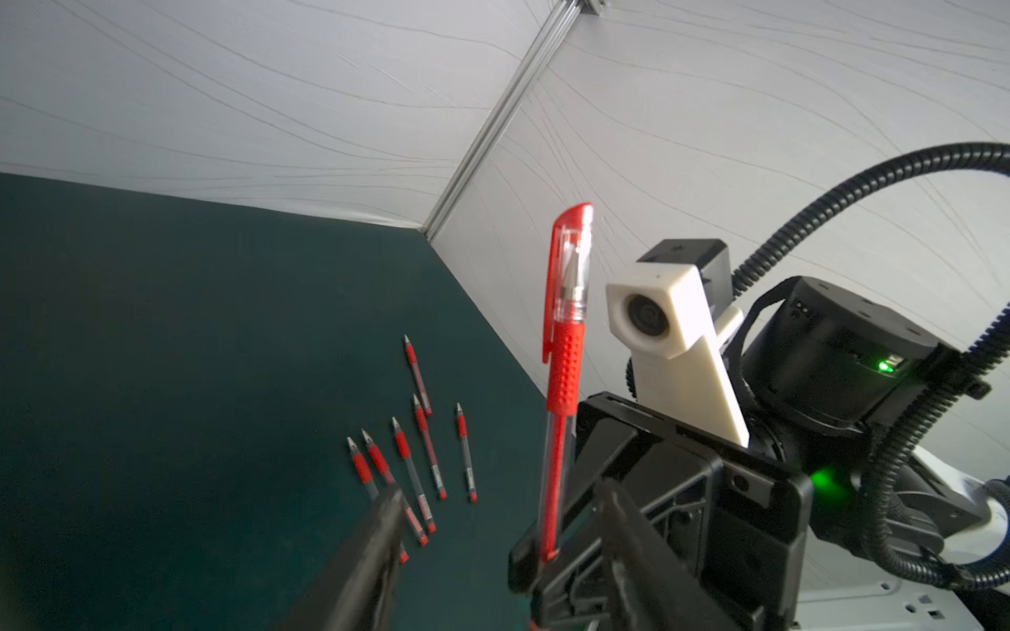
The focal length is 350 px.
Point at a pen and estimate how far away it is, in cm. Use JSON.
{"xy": [573, 226], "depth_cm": 10.4}
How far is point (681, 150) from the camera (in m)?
0.599
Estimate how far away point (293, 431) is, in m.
0.369
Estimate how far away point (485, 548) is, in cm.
41.2
